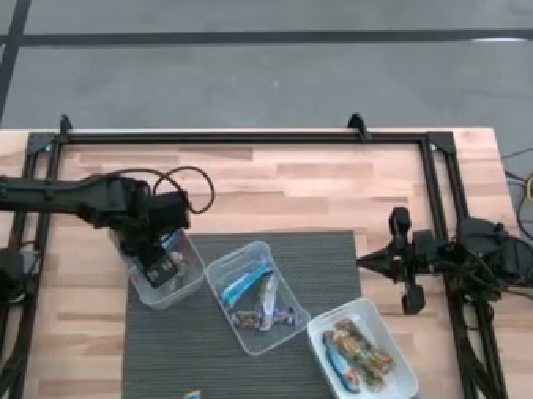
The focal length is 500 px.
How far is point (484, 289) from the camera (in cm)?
90.0
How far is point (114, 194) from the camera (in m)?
0.74
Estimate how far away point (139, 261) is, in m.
0.92
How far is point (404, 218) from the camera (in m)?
0.89
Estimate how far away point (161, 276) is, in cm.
86.8
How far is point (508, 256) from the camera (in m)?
0.84
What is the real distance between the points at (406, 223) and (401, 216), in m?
0.01
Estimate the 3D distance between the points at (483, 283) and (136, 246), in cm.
61.8
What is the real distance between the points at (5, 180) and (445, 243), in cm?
71.4
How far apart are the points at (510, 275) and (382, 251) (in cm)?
20.7
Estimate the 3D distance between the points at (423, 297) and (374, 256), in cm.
10.6
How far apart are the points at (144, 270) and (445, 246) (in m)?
0.52
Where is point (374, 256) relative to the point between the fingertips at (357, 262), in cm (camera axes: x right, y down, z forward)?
2.8, -1.2, -0.9
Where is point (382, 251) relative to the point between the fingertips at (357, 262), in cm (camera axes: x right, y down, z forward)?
4.2, -2.0, -0.9
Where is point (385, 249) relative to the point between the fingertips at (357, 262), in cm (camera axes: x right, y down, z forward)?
4.8, -2.3, -1.0
